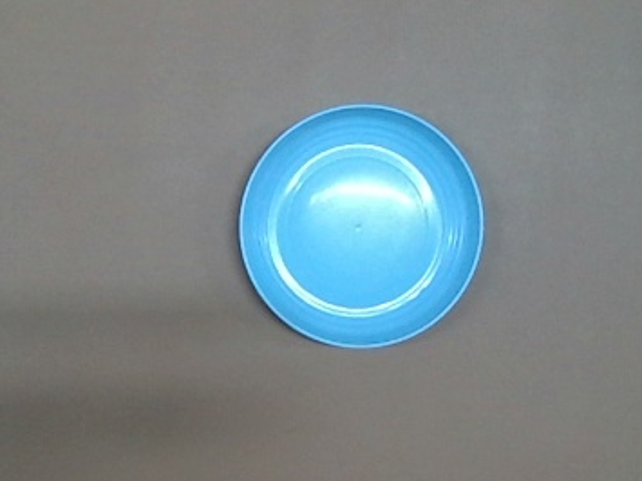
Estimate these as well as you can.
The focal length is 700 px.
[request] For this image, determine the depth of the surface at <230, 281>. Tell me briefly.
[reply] 59.0 cm, roughly.
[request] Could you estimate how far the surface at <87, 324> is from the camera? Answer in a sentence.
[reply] That's 58.2 cm.
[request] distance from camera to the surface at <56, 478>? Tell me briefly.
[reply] About 58.4 cm from the camera.
